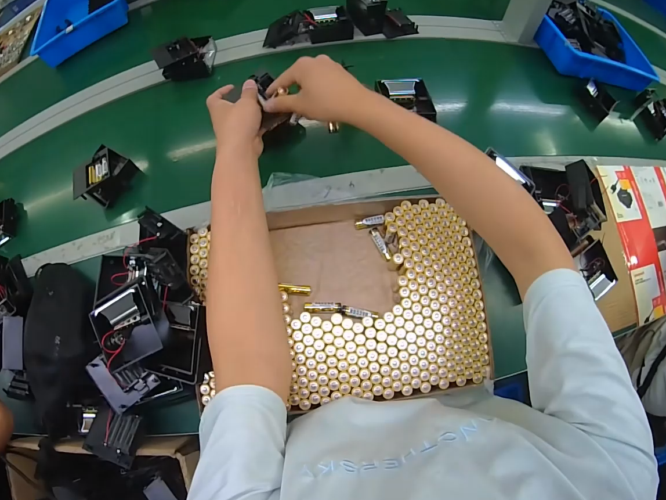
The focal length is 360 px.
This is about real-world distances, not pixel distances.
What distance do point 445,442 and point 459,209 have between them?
237mm

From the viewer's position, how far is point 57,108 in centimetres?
56.3

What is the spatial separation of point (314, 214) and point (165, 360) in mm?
275

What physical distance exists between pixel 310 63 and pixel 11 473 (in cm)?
81.5

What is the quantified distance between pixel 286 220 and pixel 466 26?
2.151ft

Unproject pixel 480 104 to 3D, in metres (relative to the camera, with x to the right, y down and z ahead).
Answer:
(0.463, -0.458, 0.973)

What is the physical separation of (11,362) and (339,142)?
0.653 metres

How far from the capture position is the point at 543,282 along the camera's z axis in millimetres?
292

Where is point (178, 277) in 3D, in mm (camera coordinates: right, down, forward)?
(-171, 28, 369)

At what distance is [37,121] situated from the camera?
0.565m

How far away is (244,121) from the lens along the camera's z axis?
409 millimetres

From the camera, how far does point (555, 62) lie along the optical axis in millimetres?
643

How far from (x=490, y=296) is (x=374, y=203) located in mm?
216

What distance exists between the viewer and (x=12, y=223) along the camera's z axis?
0.510 metres

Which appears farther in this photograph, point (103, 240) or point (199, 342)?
point (103, 240)

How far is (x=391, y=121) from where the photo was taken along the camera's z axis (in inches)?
14.59

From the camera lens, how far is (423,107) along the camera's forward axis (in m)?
0.566

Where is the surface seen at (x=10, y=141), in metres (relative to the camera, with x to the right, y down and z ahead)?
(-0.770, -0.309, 0.574)

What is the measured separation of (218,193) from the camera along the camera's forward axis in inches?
15.48
